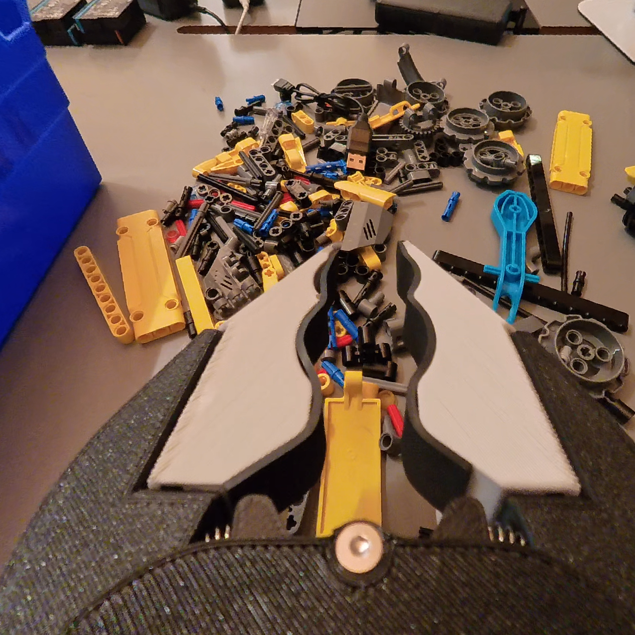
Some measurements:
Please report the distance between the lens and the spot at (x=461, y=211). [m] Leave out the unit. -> 0.242
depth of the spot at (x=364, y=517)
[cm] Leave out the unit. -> 15.5
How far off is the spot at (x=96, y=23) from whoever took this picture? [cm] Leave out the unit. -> 38.0
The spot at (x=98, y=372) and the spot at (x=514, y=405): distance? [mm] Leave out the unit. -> 192
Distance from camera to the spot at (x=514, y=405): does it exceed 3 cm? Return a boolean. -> True
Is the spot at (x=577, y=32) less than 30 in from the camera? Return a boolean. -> True
